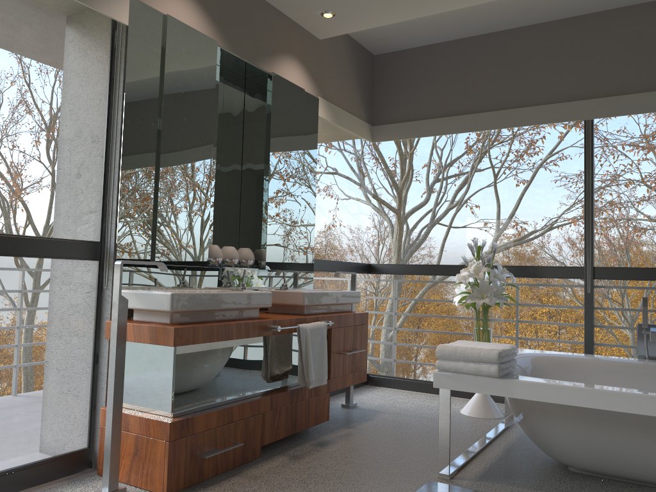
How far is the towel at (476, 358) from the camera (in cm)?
280.0
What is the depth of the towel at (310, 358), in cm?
323.4
